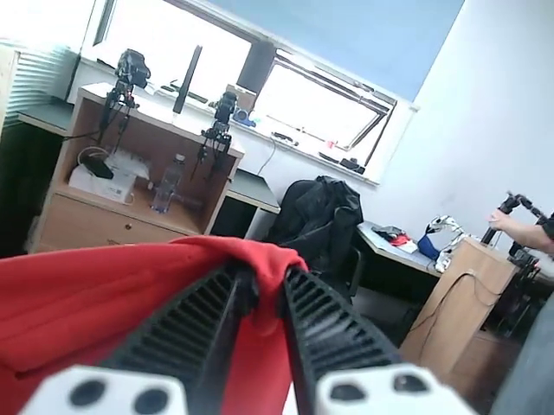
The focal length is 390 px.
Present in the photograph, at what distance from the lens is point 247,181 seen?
2038 mm

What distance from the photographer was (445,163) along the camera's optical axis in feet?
7.905

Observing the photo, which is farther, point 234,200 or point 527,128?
point 527,128

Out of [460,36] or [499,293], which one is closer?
[499,293]

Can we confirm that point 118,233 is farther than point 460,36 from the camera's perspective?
No

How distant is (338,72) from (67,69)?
1.372 m

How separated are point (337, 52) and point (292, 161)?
647 millimetres

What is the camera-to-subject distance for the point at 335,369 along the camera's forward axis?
8.2 centimetres

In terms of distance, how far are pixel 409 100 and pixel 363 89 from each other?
0.907ft

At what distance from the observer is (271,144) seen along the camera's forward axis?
2.279m

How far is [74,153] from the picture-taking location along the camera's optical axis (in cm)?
140.3

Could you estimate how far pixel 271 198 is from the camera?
192.2 cm

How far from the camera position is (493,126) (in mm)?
2372

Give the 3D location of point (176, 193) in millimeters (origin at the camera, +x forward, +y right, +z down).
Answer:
(1721, -484, -64)

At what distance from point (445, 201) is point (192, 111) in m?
1.629

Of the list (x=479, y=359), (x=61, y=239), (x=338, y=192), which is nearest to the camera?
(x=61, y=239)

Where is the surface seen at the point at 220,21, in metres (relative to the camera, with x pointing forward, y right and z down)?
(2.058, -0.345, -0.981)

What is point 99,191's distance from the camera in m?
1.429

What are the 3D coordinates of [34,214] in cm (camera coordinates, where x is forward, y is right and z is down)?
(186.3, -119.8, 3.3)

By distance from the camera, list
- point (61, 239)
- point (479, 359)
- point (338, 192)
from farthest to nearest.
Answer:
point (338, 192)
point (479, 359)
point (61, 239)

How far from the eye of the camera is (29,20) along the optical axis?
53.73 inches

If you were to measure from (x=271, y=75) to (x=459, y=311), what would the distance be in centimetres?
153.6

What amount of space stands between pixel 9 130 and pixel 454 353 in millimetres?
2013
